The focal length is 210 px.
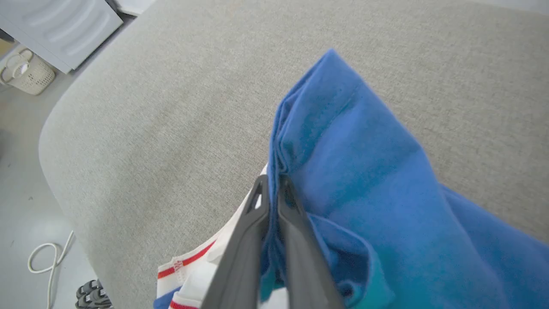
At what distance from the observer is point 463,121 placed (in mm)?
149

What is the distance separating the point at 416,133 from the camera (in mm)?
153

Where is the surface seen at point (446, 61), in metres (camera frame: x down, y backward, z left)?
(-0.081, -0.178, -0.151)

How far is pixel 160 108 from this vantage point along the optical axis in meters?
0.238

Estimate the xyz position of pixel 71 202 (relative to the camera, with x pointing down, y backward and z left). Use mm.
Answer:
(53, -224, 222)

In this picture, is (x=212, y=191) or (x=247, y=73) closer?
(x=212, y=191)

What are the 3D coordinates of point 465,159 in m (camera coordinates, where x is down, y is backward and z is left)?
(0.003, -0.138, -0.129)

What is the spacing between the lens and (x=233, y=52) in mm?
249

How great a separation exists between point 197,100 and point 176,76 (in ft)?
0.194

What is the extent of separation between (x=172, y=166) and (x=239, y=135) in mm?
73

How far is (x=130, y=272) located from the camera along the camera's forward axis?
6.75 inches

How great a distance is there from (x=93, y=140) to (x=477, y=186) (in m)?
0.376

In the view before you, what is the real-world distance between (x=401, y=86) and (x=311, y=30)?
0.406 ft

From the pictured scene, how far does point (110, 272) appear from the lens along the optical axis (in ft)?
0.580

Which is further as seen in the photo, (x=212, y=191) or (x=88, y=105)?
(x=88, y=105)

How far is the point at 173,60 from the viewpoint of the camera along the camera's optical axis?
27.4 centimetres

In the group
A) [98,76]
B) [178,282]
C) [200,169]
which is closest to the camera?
[178,282]

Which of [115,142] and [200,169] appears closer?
[200,169]

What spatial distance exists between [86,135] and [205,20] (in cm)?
22.6

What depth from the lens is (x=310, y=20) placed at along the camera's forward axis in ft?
0.817

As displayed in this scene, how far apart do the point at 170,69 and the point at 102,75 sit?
0.151 m

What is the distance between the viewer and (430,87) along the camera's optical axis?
0.552 feet

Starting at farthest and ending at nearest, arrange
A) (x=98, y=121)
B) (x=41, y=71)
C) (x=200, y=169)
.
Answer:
(x=41, y=71) → (x=98, y=121) → (x=200, y=169)
